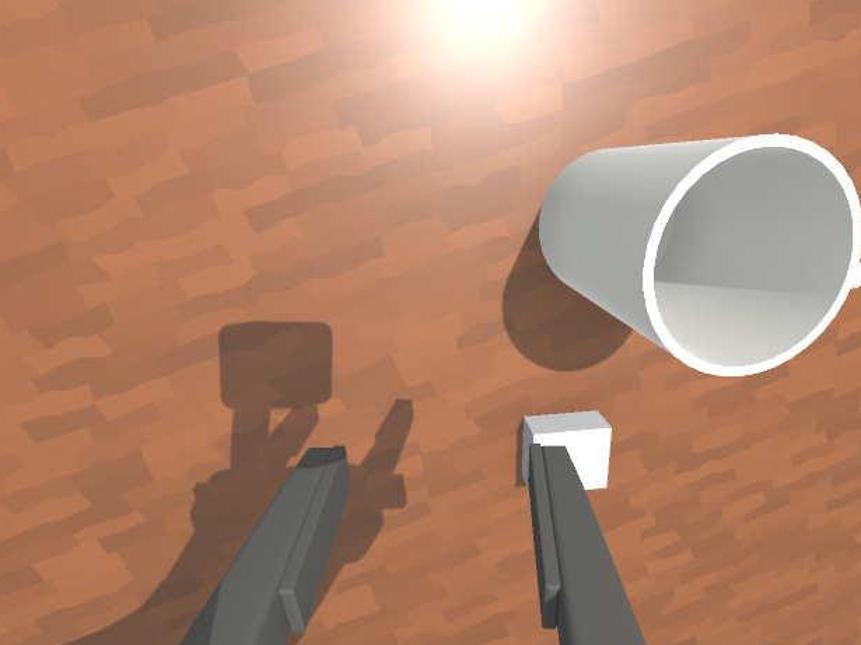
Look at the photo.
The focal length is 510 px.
[request] Forward gap along the tool axis between gripper tips and the mug, in centimetres?
[reply] 12.2 cm
[request] how much sideways and how much vertical for the gripper to target the mug
[centimetres]
[reply] 10.5 cm right / 0.1 cm up
[request] How far should you strafe to line up with the block, in centimetres?
[reply] 5.4 cm right
[request] Along the gripper's axis, how far is the block ahead of the jaws, in centimetres?
[reply] 11.4 cm
[request] The spot at pixel (576, 297), left of the hand or right of it?
[reply] Right
[request] How far ahead of your fingertips is the spot at pixel (576, 297), counting only the way the gripper faces, in centimetres?
[reply] 14.9 cm
